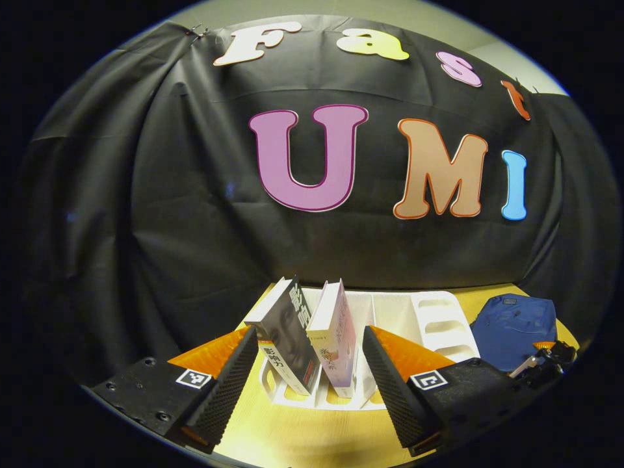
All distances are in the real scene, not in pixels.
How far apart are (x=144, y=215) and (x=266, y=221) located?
371mm

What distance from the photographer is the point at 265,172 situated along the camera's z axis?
1.766 feet

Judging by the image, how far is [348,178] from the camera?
47.7 cm

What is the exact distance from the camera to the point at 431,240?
1.866ft

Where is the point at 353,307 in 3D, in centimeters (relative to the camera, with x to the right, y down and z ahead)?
(8.6, 17.1, 39.8)

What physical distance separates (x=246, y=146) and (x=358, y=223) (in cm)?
39.9

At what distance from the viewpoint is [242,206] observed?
1.935 feet

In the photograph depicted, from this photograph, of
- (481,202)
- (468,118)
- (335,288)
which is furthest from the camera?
(481,202)

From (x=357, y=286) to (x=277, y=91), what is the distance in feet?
2.496

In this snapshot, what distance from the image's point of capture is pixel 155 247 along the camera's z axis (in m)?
0.481

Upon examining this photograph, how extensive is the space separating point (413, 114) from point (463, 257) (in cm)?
54.5

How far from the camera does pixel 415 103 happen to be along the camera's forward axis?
416 mm

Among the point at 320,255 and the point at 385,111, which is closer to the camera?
the point at 385,111

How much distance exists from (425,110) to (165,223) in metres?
0.819

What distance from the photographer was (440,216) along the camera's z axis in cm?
53.3

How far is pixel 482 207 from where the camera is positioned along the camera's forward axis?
0.511 metres

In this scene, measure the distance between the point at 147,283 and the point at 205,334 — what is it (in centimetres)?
30.5

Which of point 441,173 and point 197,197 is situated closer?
point 441,173

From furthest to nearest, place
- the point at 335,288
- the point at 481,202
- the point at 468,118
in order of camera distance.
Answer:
the point at 481,202
the point at 468,118
the point at 335,288

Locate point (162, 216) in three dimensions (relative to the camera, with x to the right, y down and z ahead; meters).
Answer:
(-0.425, -0.058, 0.482)

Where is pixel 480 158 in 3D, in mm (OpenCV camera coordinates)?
(523, -269, 448)

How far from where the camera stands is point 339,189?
0.505m
